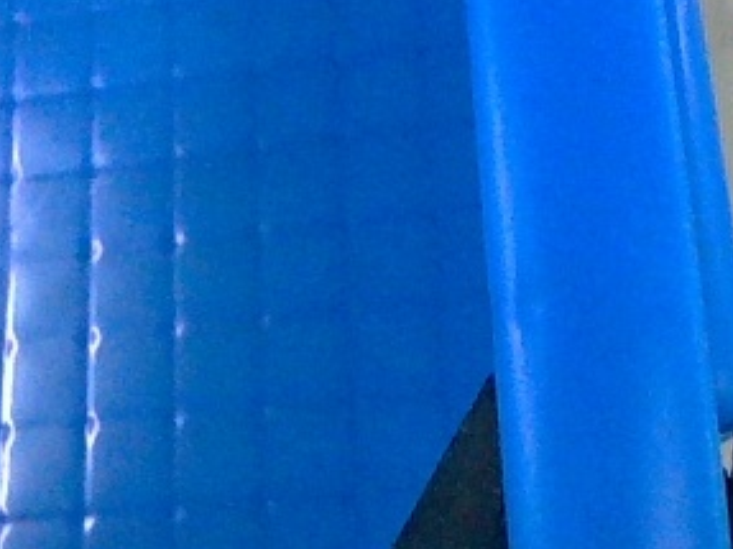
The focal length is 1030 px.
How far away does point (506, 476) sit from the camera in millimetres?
72

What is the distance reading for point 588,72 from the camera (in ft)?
0.242

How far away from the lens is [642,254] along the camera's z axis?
0.072 meters

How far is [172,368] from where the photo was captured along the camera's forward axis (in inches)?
9.78

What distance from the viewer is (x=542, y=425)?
0.234ft

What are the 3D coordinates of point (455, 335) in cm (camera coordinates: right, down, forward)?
(2.2, 1.4, 24.6)

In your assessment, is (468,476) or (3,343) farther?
(3,343)

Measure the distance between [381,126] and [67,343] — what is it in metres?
0.089

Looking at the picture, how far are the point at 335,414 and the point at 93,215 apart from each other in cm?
7.8

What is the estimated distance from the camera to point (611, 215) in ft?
0.238

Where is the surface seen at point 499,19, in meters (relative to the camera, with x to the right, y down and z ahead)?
(0.010, -0.019, 0.076)

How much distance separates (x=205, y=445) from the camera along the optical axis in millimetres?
242

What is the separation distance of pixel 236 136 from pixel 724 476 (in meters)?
0.193

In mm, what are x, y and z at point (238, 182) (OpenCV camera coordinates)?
(-30, -22, 249)

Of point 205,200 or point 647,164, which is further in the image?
point 205,200

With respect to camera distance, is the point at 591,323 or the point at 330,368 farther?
the point at 330,368

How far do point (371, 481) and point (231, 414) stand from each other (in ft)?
0.116

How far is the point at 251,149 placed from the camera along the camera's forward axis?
0.815 feet

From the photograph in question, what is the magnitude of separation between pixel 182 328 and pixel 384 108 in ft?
0.230

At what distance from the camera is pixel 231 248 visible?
247mm
